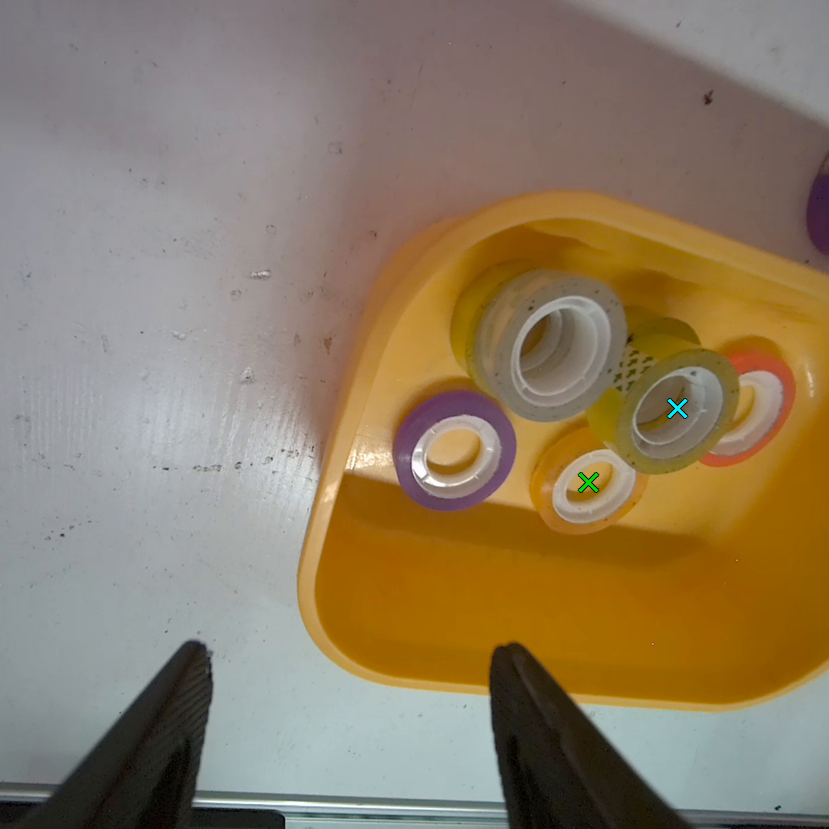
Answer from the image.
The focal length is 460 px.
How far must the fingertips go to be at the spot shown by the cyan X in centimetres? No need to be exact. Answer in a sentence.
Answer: The Euclidean distance from the gripper fingertips to the spot shown by the cyan X is 17 cm.
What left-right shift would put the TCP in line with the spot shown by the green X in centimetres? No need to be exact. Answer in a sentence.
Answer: In the left-right direction, the spot shown by the green X is displaced from the claw by 12 cm right.
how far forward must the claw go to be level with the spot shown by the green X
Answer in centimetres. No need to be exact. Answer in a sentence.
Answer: The approach-axis offset between the TCP and the spot shown by the green X is 12 cm.
